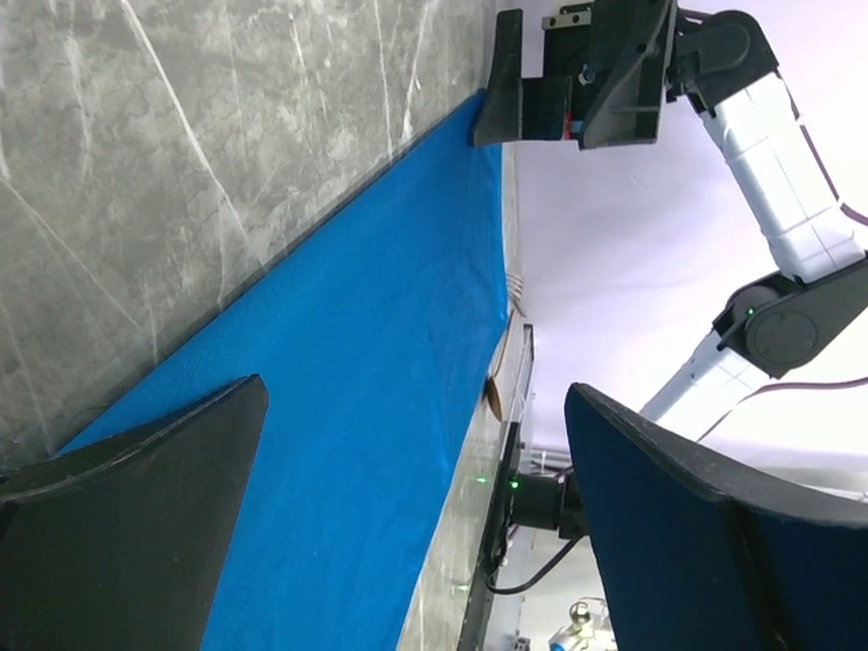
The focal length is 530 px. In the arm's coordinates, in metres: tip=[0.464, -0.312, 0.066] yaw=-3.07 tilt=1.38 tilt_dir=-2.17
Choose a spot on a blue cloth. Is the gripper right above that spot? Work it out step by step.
Blue cloth: pixel (369, 332)
Spot straight below the gripper: (257, 383)
Gap right in the picture: about 0.082 m
Gap up in the picture: about 0.015 m
Picture right, in the arm's axes = (cos(yaw), sin(yaw)) = (cos(-3.07), sin(-3.07)) = (-0.997, -0.072)
Picture up, in the arm's axes = (-sin(yaw), cos(yaw)) = (0.072, -0.997)
Move = gap right * picture right + gap up * picture up = 0.082 * (-0.997, -0.072) + 0.015 * (0.072, -0.997) = (-0.081, -0.021) m
New position = tip + move = (0.464, -0.312) + (-0.081, -0.021) = (0.383, -0.333) m
Distance to move = sqrt((-0.081)^2 + (-0.021)^2) = 0.084 m
Lined up (within 0.02 m)? 0.084 >= 0.02, so no
